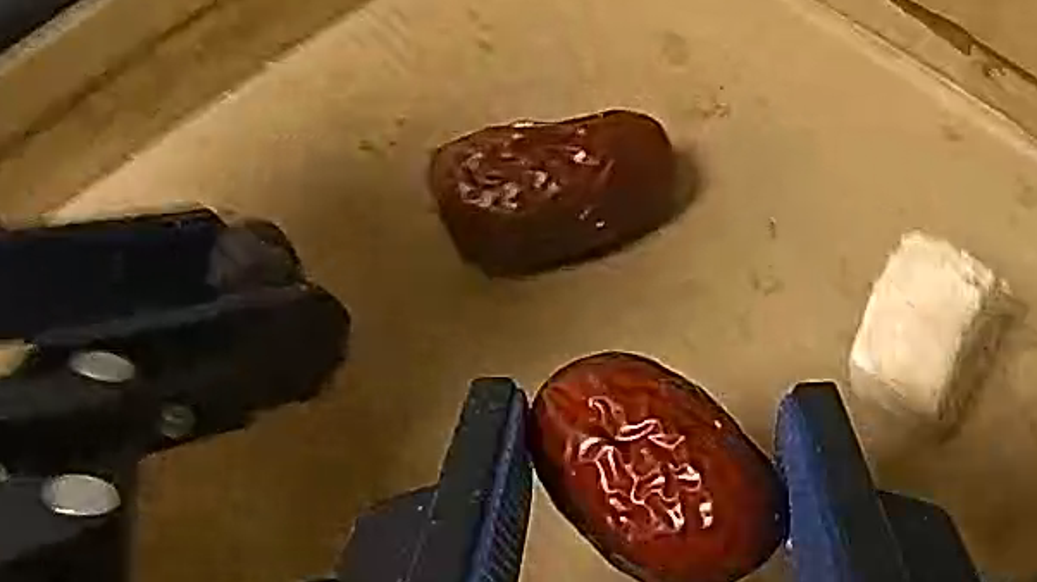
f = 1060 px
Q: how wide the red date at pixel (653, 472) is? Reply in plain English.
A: The breadth of the red date at pixel (653, 472) is about 2 cm.
